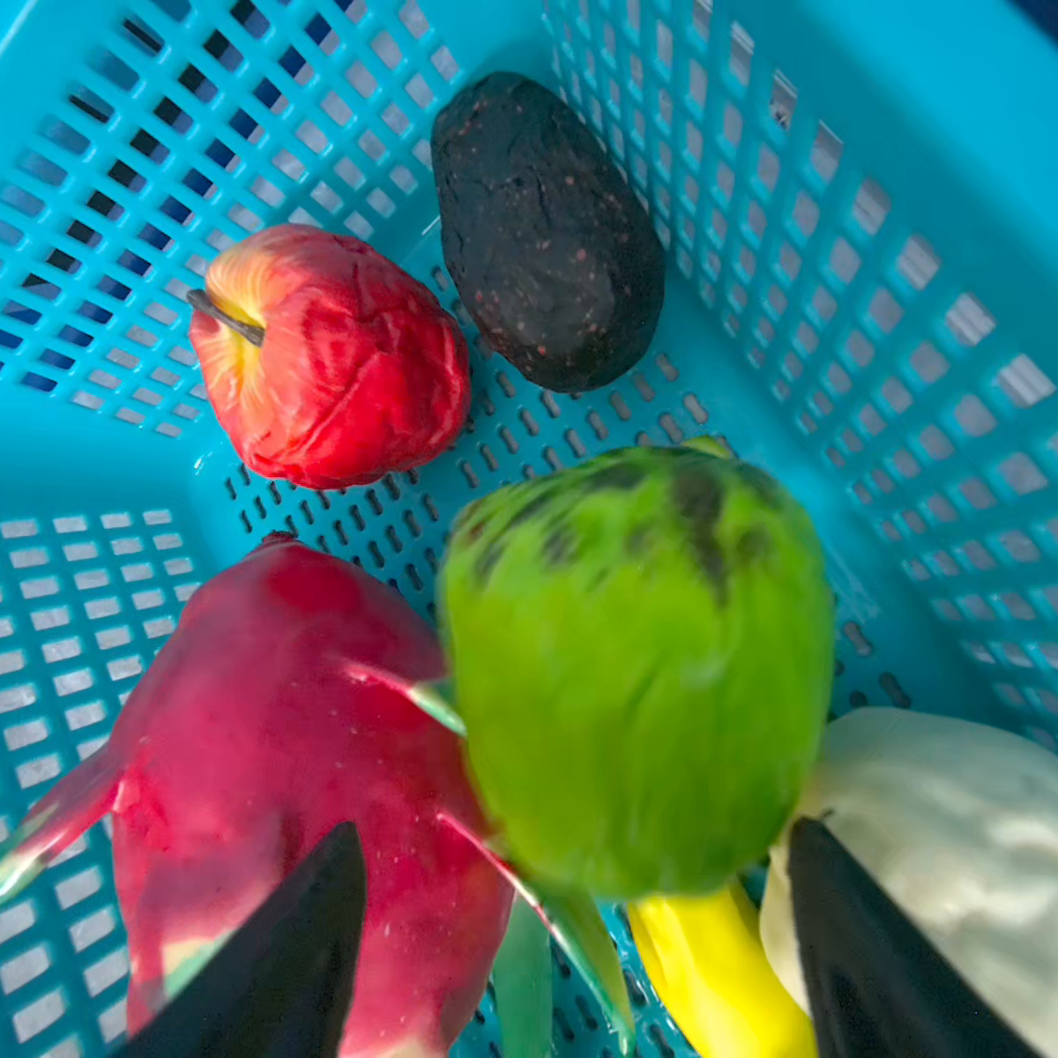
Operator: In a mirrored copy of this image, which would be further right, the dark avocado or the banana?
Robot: the dark avocado
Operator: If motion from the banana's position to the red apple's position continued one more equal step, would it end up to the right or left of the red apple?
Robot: left
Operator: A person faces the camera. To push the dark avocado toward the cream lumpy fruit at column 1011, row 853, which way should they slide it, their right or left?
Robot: left
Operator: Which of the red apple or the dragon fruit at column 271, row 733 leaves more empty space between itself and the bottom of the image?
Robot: the red apple
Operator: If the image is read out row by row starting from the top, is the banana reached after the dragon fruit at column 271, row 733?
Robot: yes
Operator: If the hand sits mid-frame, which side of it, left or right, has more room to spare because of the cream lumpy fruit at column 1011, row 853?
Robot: left
